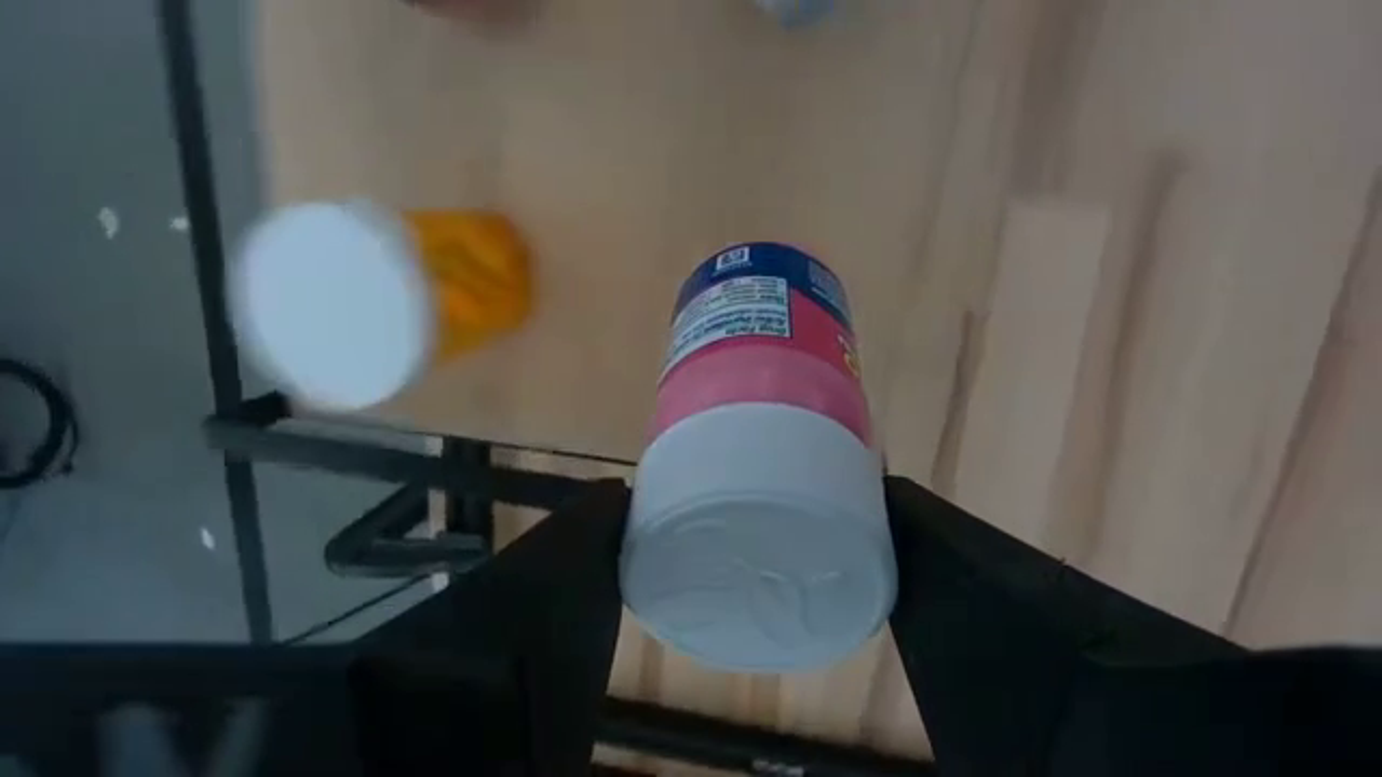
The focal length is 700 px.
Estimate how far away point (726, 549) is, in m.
0.090
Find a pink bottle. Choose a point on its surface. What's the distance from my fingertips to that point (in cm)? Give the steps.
Where the fingertips would meet: pixel (760, 517), depth ≈ 11.0 cm
Pink bottle: pixel (761, 486), depth ≈ 8.6 cm
Forward = object depth − fingertip depth = 8.6 − 11.0 = -2.4 cm
Right of the fingertips ≈ -0.2 cm
Down from the fingertips ≈ -0.8 cm
Straight-line distance = √(forward² + right² + down²) = √((-2.4)² + (-0.2)² + (-0.8)²) = 2.5 cm
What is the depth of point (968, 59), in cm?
29.6
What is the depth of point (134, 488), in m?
1.549
